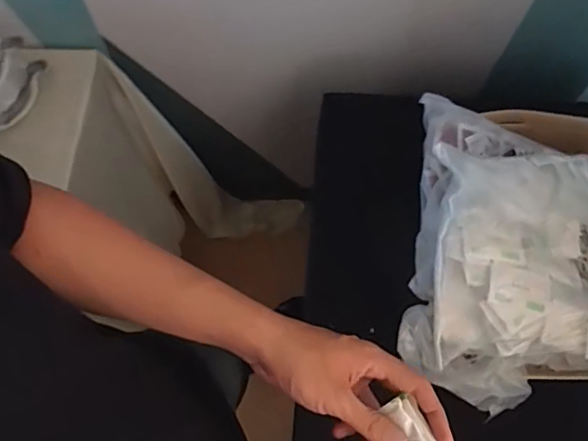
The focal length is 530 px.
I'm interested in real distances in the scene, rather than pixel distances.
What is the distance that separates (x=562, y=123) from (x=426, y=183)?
0.22 metres

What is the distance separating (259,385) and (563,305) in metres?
0.95

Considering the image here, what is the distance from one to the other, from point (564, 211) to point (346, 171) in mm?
435

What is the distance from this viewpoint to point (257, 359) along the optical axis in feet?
1.47

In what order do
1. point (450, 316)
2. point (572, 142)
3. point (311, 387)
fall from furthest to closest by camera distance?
point (572, 142)
point (450, 316)
point (311, 387)

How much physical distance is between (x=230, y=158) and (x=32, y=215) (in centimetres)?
93.9

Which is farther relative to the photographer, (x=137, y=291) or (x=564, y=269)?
(x=564, y=269)

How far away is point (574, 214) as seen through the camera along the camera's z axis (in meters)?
0.58

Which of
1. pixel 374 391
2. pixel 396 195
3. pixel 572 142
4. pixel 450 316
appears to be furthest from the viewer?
pixel 396 195

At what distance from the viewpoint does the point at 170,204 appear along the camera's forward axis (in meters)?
1.52

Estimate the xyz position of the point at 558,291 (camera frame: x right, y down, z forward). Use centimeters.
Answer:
(29.9, 8.0, 57.7)

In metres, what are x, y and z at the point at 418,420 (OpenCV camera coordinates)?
(0.104, 0.167, 0.437)

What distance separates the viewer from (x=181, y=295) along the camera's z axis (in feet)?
1.50

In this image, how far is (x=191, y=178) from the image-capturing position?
1433 millimetres

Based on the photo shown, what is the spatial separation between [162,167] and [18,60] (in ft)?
1.53

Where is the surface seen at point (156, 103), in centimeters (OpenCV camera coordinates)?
(-29.3, -25.1, 114.4)

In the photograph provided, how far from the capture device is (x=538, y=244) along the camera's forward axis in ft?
1.91

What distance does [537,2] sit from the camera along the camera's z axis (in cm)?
78.3

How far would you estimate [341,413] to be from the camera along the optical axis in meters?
0.43

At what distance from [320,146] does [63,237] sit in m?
0.58

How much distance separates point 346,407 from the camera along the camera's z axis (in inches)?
16.87

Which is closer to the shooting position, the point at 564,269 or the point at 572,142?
the point at 564,269

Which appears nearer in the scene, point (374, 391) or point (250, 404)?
point (374, 391)
